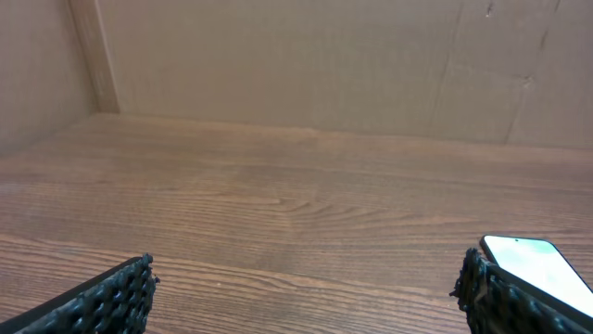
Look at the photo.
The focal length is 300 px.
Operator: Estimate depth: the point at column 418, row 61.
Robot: 21.3 in
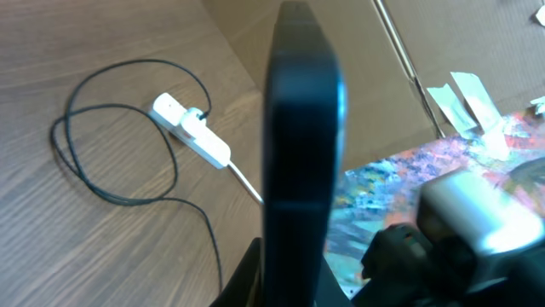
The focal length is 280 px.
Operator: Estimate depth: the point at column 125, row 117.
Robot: 19.9 in
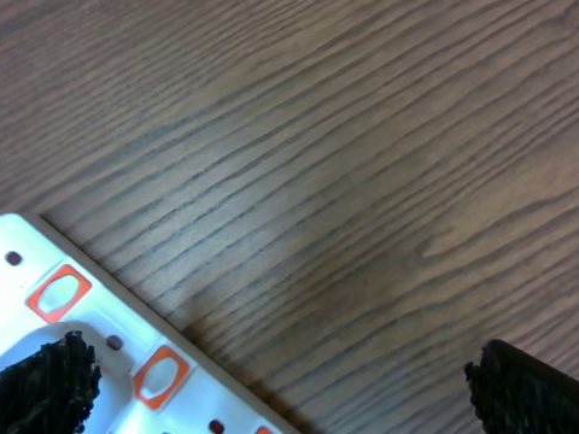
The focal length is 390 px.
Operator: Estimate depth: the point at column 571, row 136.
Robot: 8.1 in
